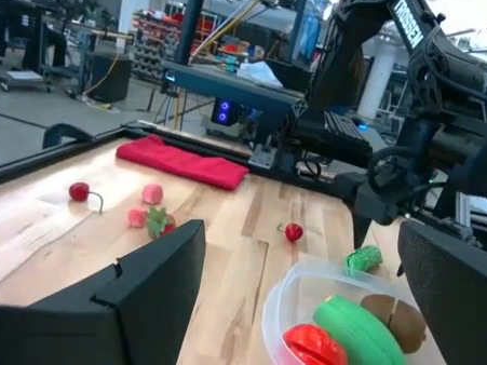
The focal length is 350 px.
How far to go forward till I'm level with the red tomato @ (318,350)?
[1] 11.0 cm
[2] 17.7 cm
1
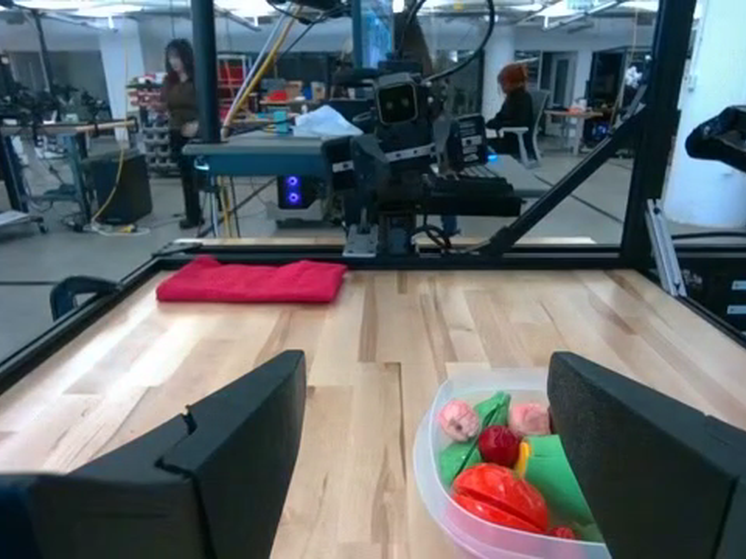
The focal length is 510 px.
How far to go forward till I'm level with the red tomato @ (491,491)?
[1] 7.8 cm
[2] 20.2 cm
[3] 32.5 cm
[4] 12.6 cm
4
